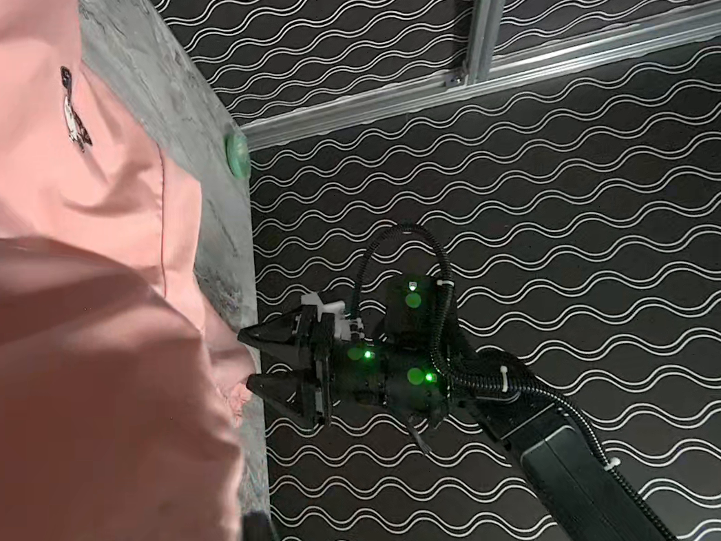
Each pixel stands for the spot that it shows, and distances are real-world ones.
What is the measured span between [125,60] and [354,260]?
1.596 feet

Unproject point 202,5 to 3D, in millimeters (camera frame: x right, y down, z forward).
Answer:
(-205, -325, 566)

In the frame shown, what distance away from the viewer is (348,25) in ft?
2.23

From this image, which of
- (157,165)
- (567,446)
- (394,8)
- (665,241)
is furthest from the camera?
(665,241)

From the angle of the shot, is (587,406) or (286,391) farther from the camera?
(587,406)

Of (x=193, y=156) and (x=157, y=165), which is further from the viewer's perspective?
(x=193, y=156)

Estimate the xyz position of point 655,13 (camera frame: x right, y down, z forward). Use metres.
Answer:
(0.408, -0.349, 0.797)

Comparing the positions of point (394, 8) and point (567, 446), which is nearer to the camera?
point (567, 446)

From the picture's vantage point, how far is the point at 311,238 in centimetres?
82.8

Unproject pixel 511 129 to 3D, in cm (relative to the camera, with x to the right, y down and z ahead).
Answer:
(23.2, -21.6, 83.9)

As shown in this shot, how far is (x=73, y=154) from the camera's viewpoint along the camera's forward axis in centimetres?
26.0

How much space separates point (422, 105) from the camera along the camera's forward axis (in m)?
0.86

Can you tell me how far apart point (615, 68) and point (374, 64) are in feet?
1.21

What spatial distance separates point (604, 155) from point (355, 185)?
368mm

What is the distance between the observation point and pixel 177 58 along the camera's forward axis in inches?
21.75

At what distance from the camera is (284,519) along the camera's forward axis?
72.4 cm

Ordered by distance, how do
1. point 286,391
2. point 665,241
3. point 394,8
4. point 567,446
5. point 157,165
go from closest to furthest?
point 157,165 → point 567,446 → point 286,391 → point 394,8 → point 665,241

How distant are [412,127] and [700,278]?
441 mm

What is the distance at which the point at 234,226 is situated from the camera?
70.0 cm

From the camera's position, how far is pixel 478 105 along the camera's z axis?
0.85 meters

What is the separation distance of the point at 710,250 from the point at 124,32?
0.80m

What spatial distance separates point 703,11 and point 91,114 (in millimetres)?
876

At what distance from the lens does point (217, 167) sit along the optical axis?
65.6 cm
